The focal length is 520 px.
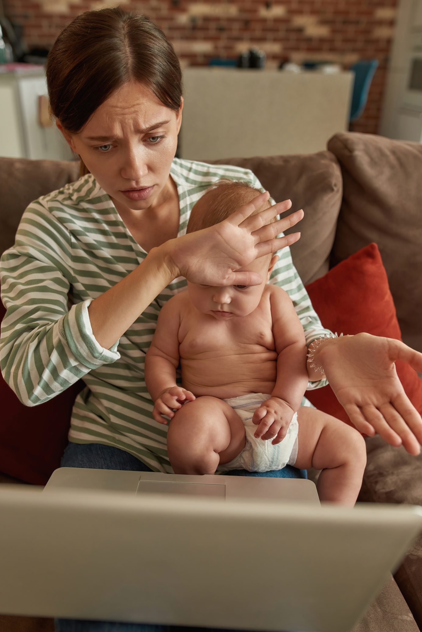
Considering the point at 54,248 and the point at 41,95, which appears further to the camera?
the point at 41,95

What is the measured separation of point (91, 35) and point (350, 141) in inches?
34.1

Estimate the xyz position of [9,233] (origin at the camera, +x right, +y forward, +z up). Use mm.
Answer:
(-509, 1314, 208)

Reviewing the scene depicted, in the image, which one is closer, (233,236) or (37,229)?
(233,236)

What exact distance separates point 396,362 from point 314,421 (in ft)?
1.45

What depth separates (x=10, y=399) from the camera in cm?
112

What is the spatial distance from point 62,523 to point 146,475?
0.22m

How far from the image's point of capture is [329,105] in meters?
4.17

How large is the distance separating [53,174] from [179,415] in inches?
31.1

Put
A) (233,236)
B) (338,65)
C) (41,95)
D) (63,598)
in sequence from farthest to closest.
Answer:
1. (338,65)
2. (41,95)
3. (233,236)
4. (63,598)

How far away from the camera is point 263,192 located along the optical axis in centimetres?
97

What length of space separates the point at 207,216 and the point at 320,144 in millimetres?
3663

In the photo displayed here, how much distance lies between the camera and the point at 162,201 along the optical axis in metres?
1.14

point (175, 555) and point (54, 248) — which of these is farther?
point (54, 248)

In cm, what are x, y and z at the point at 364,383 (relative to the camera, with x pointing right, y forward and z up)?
(24, 83, -11)

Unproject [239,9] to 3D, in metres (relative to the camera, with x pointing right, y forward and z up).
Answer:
(0.27, 5.28, 3.02)

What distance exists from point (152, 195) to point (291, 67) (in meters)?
4.48

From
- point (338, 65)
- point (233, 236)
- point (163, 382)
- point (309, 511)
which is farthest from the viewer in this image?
point (338, 65)

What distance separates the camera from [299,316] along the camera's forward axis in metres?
1.13

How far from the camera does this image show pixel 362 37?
5.45m

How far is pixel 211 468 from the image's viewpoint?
879mm

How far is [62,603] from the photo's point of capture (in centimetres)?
62

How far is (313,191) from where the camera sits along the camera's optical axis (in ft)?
4.68
